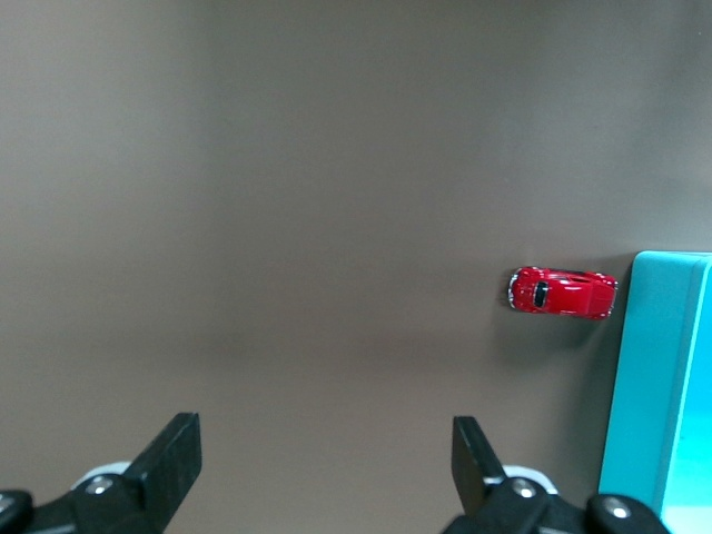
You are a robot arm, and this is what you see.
Question: Looking at this photo, what's the depth of the spot at x=117, y=502?
Answer: Approx. 3.9 in.

Question: Looking at this photo, what's the depth of the spot at x=628, y=361?
Answer: Approx. 14.5 in.

Question: Looking at this photo, what's the depth of the spot at x=633, y=352?
Answer: Approx. 14.3 in.

Question: Looking at this photo, what's the depth of the spot at x=653, y=299?
Answer: Approx. 13.4 in.

Question: Looking at this photo, what's the depth of the spot at x=695, y=268?
Answer: Approx. 11.9 in.

Question: Looking at this photo, what's the depth of the spot at x=693, y=310?
Answer: Approx. 11.8 in.

Question: Need depth of the spot at x=473, y=492 from the camera.
Answer: Approx. 4.8 in.

Question: I need the actual distance from the spot at x=117, y=502 to the spot at x=695, y=268, not the on-screen one.
Answer: Approx. 14.2 in.

